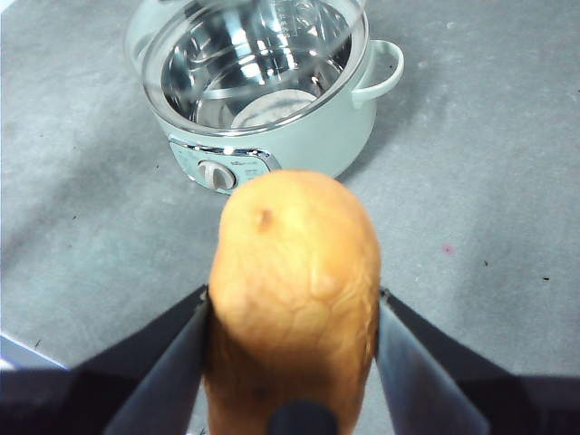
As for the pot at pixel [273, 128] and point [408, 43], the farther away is point [408, 43].
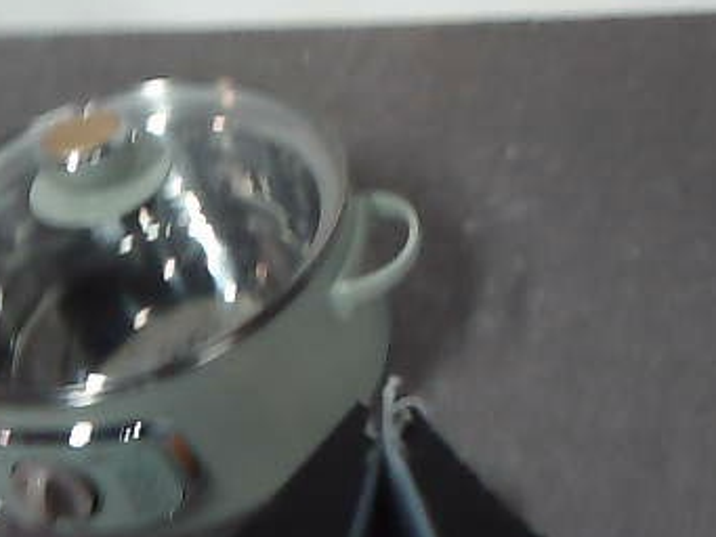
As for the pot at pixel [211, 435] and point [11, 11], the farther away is point [11, 11].
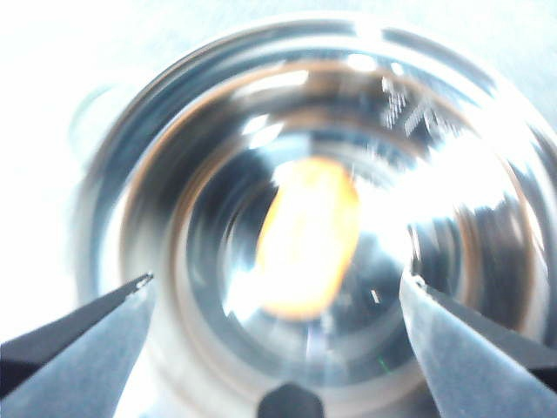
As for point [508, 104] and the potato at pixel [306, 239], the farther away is the potato at pixel [306, 239].
